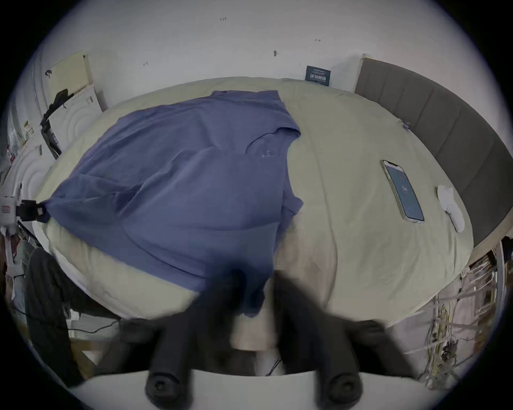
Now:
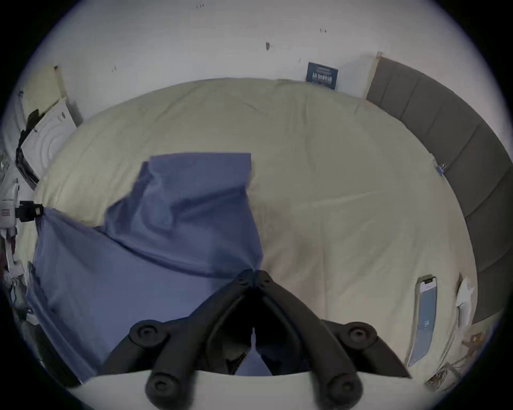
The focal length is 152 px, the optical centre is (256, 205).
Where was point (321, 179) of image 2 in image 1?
[306, 112]
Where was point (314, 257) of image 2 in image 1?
[303, 131]
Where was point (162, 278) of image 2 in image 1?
[222, 130]
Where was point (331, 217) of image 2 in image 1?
[312, 122]
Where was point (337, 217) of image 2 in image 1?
[316, 122]
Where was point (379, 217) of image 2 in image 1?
[344, 128]
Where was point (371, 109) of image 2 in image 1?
[354, 96]
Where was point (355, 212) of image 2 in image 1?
[327, 123]
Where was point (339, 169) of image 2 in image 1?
[318, 111]
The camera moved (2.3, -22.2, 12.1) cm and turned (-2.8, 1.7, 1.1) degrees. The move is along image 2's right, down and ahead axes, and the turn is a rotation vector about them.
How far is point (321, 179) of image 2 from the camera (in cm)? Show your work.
Match in image 1: (306, 112)
Lens distortion: too large to triangulate
Estimated depth: about 20.2 cm
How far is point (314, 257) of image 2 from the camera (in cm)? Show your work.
Match in image 1: (303, 131)
Lens distortion: too large to triangulate
Estimated depth: about 14.9 cm
